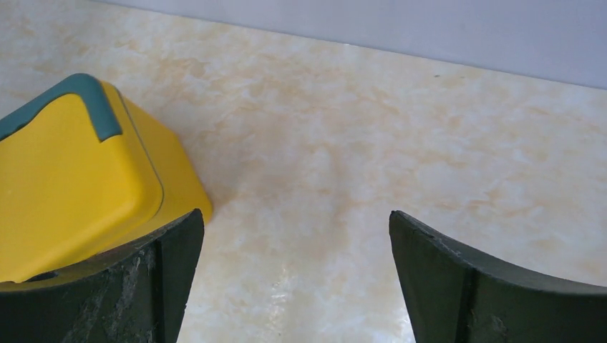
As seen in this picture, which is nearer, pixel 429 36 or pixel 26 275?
pixel 26 275

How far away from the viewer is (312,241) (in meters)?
0.370

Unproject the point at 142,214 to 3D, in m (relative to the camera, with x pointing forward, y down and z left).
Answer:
(0.250, 0.033, 0.131)

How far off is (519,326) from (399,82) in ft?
1.253

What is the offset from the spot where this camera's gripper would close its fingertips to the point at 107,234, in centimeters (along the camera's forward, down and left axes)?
(9.9, 2.9, 15.4)

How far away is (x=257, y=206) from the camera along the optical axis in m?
0.388

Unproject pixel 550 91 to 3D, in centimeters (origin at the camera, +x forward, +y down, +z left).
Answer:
(37.5, -10.1, -30.2)

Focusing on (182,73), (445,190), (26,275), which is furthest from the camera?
(182,73)

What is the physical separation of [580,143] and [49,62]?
29.59 inches

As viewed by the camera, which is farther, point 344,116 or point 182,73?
point 182,73

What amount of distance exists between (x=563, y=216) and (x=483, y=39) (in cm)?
21.8

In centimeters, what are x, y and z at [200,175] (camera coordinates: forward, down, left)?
(40.8, 0.2, 13.7)

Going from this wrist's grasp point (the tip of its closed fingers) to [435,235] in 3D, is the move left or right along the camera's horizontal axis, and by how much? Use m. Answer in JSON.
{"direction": "right", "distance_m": 0.051}

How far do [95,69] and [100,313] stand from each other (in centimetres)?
52.2

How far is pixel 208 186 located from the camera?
1.320 ft

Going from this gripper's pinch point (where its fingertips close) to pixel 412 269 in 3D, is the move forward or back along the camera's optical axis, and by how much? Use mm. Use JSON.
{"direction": "back", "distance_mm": 32}

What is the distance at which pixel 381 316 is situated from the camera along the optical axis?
34.1cm

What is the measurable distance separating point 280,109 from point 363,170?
0.138 meters

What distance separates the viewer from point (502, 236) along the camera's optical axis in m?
0.344

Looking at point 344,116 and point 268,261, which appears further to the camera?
point 344,116

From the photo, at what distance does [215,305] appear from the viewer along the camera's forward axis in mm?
366

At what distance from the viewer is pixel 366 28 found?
0.389 metres

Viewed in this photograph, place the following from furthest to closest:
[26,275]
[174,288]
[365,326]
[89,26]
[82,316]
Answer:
1. [89,26]
2. [365,326]
3. [26,275]
4. [174,288]
5. [82,316]

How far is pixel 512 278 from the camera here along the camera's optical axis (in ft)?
0.235

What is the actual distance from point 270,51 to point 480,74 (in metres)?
0.280

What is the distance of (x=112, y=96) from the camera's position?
28.4 cm

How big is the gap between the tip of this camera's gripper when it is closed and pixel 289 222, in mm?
233
